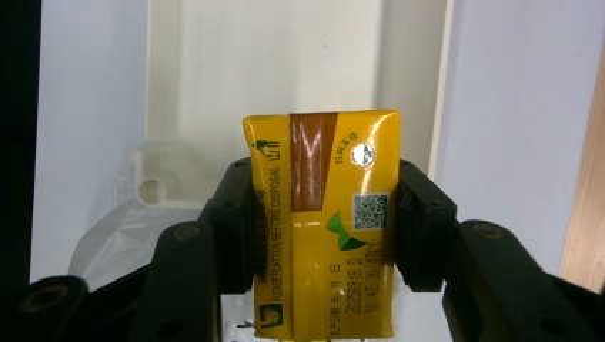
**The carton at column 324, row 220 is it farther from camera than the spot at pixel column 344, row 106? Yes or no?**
no

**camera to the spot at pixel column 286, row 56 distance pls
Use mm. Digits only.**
267

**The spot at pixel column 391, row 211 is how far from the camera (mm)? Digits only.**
85

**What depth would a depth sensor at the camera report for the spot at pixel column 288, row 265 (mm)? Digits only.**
86

